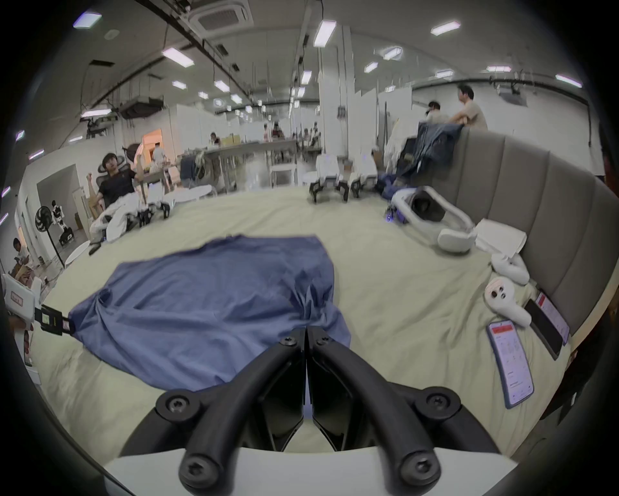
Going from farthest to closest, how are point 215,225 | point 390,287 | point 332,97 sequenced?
1. point 332,97
2. point 215,225
3. point 390,287

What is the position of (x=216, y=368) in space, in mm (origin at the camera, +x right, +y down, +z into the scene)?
(-124, 160, 189)

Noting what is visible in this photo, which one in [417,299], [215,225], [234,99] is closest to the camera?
[417,299]

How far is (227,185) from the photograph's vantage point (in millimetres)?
2397

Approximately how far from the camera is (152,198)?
0.68 m

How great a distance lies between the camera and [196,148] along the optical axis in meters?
1.94

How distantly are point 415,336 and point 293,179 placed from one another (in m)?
1.95

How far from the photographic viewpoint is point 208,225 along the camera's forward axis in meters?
0.58

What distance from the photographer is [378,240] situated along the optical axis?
1.457 feet

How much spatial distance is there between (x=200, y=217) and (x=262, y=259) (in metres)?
0.48

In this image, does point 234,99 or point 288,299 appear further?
point 234,99

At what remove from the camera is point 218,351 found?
0.21 m

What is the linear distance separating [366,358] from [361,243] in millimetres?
284

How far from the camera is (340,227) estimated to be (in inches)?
20.21

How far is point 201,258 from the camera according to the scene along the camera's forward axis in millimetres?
400

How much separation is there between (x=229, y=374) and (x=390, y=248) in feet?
1.33

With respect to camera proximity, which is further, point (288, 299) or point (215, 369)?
point (288, 299)

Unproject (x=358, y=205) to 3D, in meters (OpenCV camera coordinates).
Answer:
(0.180, -0.158, 0.653)

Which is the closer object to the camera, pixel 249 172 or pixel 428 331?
pixel 428 331

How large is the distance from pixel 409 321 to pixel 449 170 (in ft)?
2.04

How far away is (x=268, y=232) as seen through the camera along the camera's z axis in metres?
0.51

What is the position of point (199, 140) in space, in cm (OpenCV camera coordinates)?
(-414.5, -403.0, 527.5)

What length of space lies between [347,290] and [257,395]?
0.905 feet
